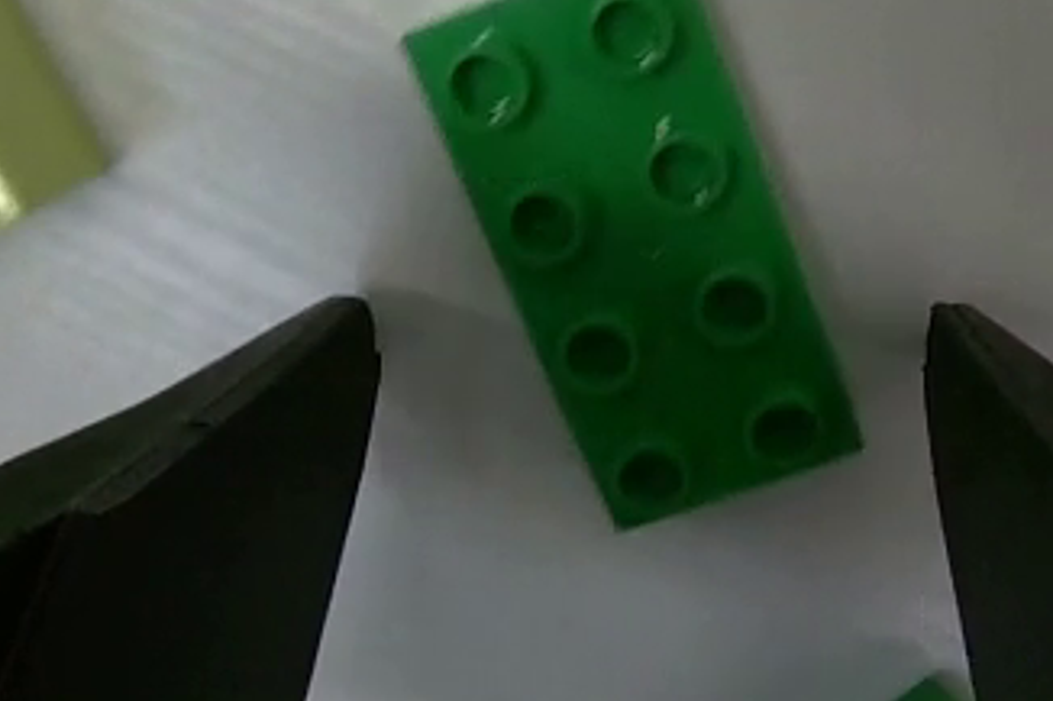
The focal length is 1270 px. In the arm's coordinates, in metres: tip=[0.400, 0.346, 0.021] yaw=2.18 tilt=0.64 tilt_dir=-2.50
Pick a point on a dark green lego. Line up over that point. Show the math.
Dark green lego: at (605, 153)
Going straight down, the gripper lands at: (644, 331)
Offset right in the image ≈ -0.003 m
Offset up in the image ≈ 0.023 m
Image right, in the arm's axes = (cos(yaw), sin(yaw)) = (cos(2.18), sin(2.18)) = (-0.572, 0.820)
Image up, in the arm's axes = (-sin(yaw), cos(yaw)) = (-0.820, -0.572)
Move = offset right * image right + offset up * image up = -0.003 * (-0.572, 0.820) + 0.023 * (-0.820, -0.572) = (-0.017, -0.016) m
New position = tip + move = (0.400, 0.346) + (-0.017, -0.016) = (0.383, 0.330) m
Length of the move = sqrt((-0.017)^2 + (-0.016)^2) = 0.023 m
Lined up before the move (within 0.02 m)? 0.023 >= 0.02, so no
